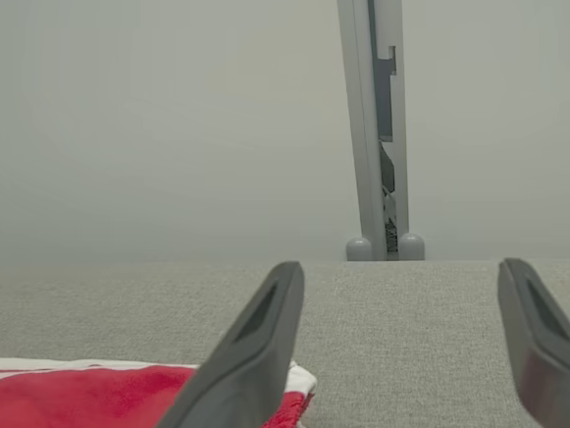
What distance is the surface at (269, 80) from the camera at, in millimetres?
I'd estimate 637 mm.
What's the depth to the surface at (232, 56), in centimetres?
I'd say 63.6 cm.
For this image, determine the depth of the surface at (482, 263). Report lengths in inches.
I'd estimate 15.1 in.
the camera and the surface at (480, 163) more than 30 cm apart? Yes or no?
yes
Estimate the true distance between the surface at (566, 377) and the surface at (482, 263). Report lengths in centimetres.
Close to 33.9 cm.
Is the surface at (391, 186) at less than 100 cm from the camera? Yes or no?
yes
